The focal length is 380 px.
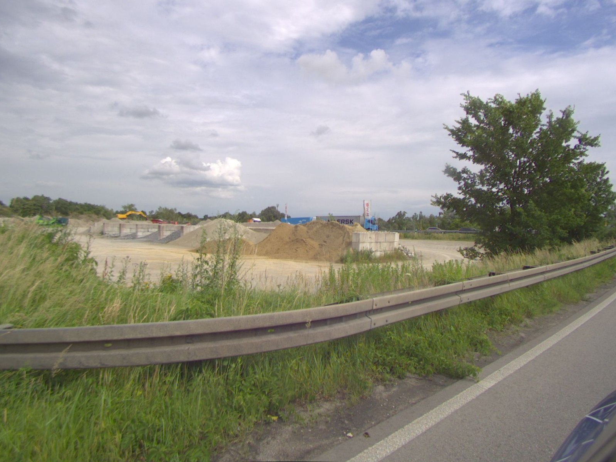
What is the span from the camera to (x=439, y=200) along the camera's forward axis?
64.9 ft

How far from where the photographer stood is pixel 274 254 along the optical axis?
36.3 m

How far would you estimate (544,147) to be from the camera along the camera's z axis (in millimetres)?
15609

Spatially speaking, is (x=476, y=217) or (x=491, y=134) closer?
(x=491, y=134)

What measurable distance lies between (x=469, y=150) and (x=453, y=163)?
0.97m

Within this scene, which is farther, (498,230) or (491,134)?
(498,230)

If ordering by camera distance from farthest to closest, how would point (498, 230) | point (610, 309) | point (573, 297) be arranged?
point (498, 230) → point (573, 297) → point (610, 309)

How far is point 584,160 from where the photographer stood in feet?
54.4

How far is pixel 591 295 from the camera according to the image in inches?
348

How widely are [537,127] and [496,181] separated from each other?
105 inches

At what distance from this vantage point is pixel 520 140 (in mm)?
15691

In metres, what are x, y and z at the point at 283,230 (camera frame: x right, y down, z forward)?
(-2.66, -0.01, 40.20)

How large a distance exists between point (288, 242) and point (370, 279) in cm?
3052

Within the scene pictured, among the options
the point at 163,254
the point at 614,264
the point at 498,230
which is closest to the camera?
the point at 614,264

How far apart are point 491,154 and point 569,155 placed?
281cm

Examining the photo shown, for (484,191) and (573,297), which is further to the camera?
(484,191)

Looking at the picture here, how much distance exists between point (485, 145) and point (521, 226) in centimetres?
363

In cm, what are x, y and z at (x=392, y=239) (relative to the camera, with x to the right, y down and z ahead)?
(790, 79, 3642)

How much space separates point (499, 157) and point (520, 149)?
2.81 feet

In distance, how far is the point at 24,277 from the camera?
423 centimetres

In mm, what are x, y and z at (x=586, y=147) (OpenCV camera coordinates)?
(11045, -3182, 15674)

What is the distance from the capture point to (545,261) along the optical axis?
375 inches

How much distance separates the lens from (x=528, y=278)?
724 cm
